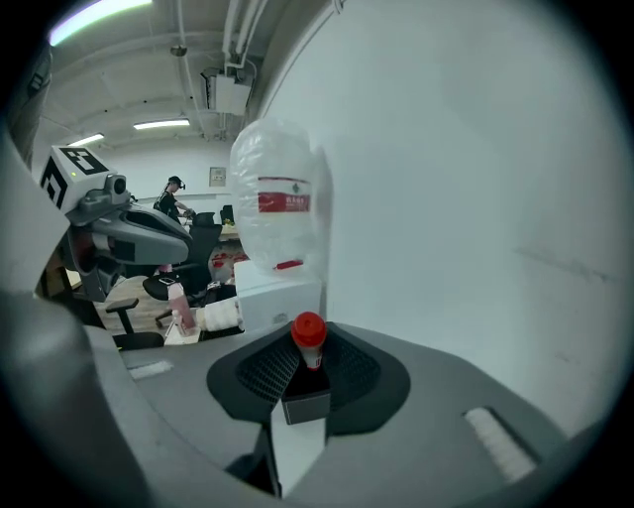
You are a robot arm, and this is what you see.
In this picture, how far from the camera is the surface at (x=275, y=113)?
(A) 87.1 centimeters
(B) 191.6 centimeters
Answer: (A) 87.1 centimeters
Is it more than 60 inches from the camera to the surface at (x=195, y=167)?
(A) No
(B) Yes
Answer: (B) Yes
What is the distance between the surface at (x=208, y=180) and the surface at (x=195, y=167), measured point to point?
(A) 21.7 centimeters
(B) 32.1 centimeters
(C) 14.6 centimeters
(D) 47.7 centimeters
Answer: (D) 47.7 centimeters
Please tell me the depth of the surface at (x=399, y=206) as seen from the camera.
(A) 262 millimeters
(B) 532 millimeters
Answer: (A) 262 millimeters
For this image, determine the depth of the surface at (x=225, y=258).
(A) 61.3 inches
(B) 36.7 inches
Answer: (A) 61.3 inches
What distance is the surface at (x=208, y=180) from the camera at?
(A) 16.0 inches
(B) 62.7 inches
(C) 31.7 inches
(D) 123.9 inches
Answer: (D) 123.9 inches
